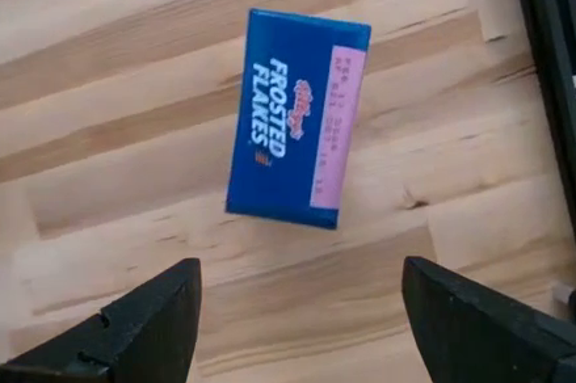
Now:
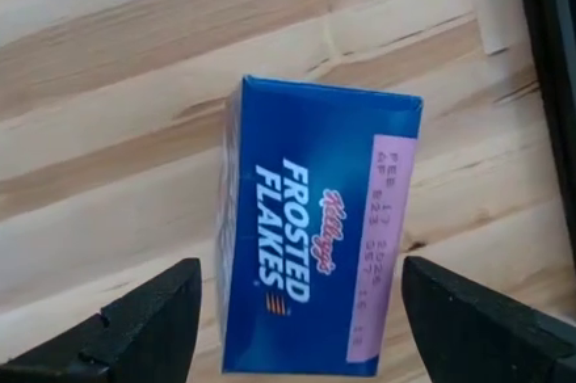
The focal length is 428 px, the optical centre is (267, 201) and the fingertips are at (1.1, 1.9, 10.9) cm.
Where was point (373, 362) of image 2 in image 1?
[330, 210]
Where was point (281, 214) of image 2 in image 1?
[268, 94]
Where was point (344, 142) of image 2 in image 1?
[312, 49]
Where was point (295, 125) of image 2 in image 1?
[282, 38]
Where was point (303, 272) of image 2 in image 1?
[281, 135]
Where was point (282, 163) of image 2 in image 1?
[270, 61]
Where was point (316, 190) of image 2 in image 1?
[292, 80]
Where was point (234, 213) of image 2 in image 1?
[239, 101]
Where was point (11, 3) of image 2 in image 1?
out of view
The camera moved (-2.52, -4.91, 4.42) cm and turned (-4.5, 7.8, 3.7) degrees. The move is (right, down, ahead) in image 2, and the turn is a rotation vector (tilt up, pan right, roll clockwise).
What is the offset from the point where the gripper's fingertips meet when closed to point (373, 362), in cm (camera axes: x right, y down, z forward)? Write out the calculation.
In image 1: (330, 210)
Lens distortion: small
With the camera's turn undone = (330, 210) rotated by (4.5, -7.8, -3.7) degrees = (271, 174)
Disparity in y = 174 − 362 = -188 px
Pixels from centre = 174 − 201 = -27 px
Depth = (focal length × move down − pixels from centre × move ahead) / disparity = (428 × (-4.91) − (-27) × 4.42) / (-188) = (-2101.48 − (-119.34)) / (-188) = -1982.14 / (-188) = 10.5 cm
Right of the camera = (x − centre x) × depth / focal length = (373 − 267) × 10.5 / 428 = 2.6 cm
Down from the camera = (y − centre y) × depth / focal length = (362 − 201) × 10.5 / 428 = 3.9 cm
From the fingertips = (right, down, depth) − fingertips = (2.6, 3.9, 10.5) − (1.1, 1.9, 10.9) = (1.5, 2.0, -0.4) cm
If I closed now, would that point be between the fingertips? no
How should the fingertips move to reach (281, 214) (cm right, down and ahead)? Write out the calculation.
In image 1: (268, 94)
Lens distortion: small
With the camera's turn undone = (268, 94) rotated by (4.5, -7.8, -3.7) degrees = (200, 58)
Disparity in y = 58 − 214 = -156 px
Pixels from centre = 58 − 201 = -143 px
Depth = (focal length × move down − pixels from centre × move ahead) / disparity = (428 × (-4.91) − (-143) × 4.42) / (-156) = (-2101.48 − (-632.06)) / (-156) = -1469.42 / (-156) = 9.4 cm
Right of the camera = (x − centre x) × depth / focal length = (281 − 267) × 9.4 / 428 = 0.3 cm
Down from the camera = (y − centre y) × depth / focal length = (214 − 201) × 9.4 / 428 = 0.3 cm
From the fingertips = (right, down, depth) − fingertips = (0.3, 0.3, 9.4) − (1.1, 1.9, 10.9) = (-0.8, -1.6, -1.5) cm
If I closed now, would that point be between the fingertips? no
